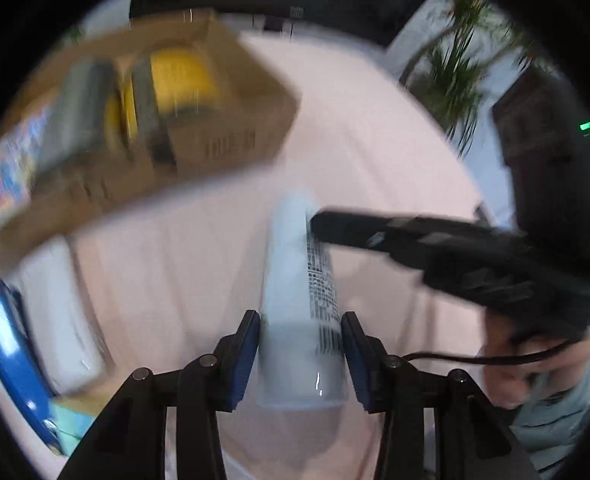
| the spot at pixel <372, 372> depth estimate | 7 centimeters |
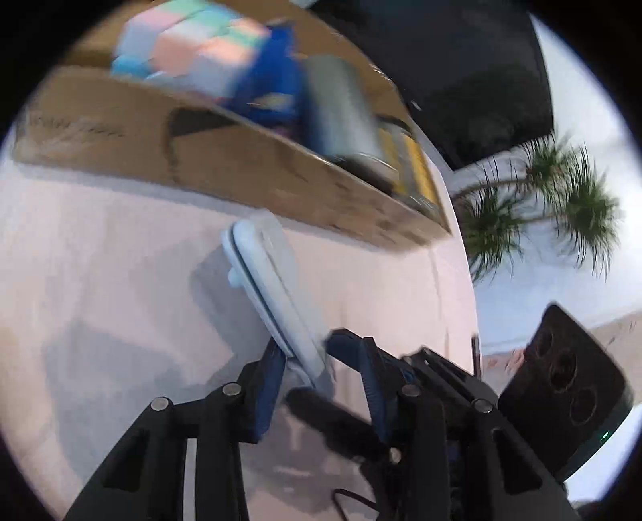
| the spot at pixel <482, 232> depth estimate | 107 centimeters |
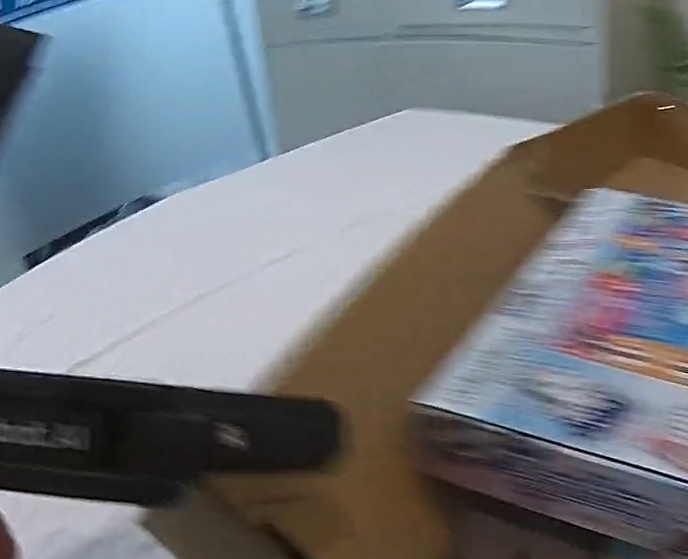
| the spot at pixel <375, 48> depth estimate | 122 centimeters |
